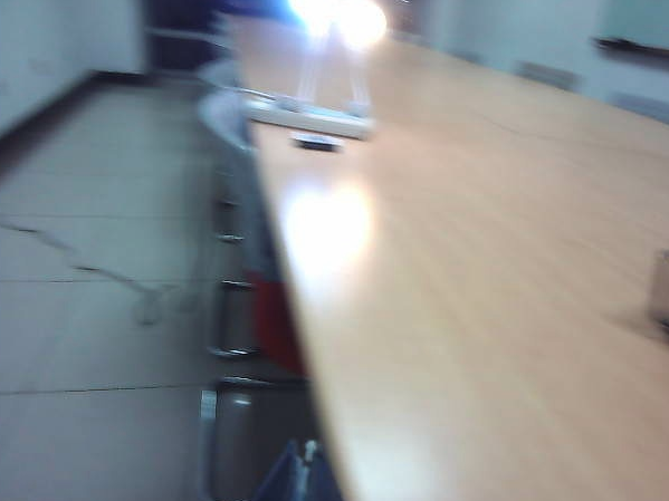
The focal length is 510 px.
* **pixel <274, 371> camera range:** 1.51 m
* **pixel <609, 479> range from camera:** 0.30 m
* **pixel <5, 281> depth:** 1.84 m
* **pixel <49, 423> or pixel <507, 190> in front:** pixel <507, 190>
* **pixel <374, 53> depth from viewpoint:** 2.71 m
